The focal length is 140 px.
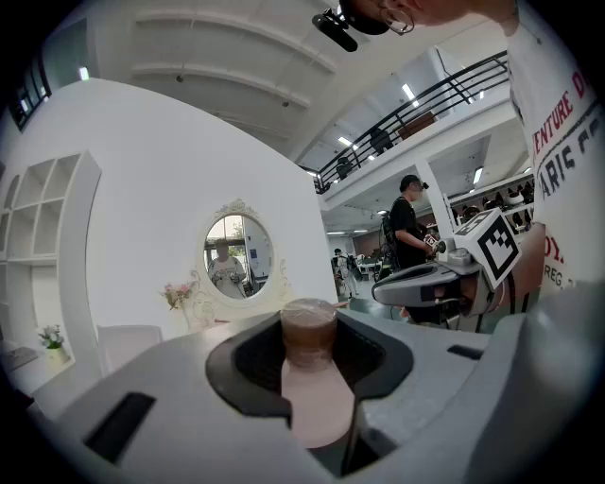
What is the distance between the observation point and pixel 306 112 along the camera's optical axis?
12.018 feet

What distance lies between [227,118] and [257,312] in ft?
17.11

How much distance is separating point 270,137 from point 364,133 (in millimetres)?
3105

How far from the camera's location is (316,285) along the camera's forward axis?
119.9cm

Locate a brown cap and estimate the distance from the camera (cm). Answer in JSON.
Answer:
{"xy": [309, 325], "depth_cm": 7.0}

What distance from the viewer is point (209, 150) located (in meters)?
0.89

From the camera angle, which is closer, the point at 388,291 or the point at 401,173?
the point at 388,291

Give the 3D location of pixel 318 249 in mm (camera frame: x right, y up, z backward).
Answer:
(138, -72, -1318)

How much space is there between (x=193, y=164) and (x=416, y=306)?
1.31 metres

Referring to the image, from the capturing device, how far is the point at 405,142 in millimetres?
1970

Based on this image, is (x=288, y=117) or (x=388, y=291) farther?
(x=288, y=117)

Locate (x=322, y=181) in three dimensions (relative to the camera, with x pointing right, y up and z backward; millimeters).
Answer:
(597, 1850, -4151)

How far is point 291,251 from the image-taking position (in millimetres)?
1123

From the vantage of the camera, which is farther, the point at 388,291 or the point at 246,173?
the point at 246,173

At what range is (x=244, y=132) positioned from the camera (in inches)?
44.76

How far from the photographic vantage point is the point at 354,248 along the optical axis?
5833 mm

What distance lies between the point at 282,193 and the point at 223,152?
603 millimetres

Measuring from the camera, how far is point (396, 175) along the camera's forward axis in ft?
7.74
